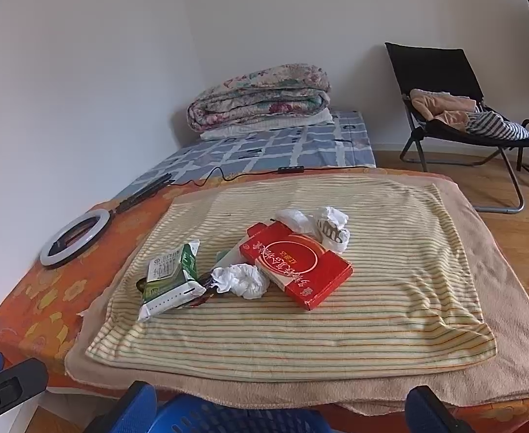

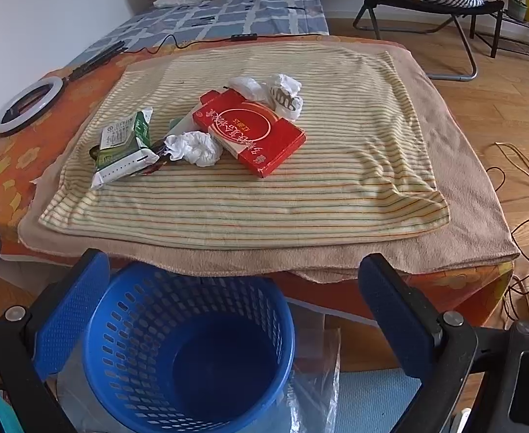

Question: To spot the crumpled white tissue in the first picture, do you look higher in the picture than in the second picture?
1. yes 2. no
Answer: 2

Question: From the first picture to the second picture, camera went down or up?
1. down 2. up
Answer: 1

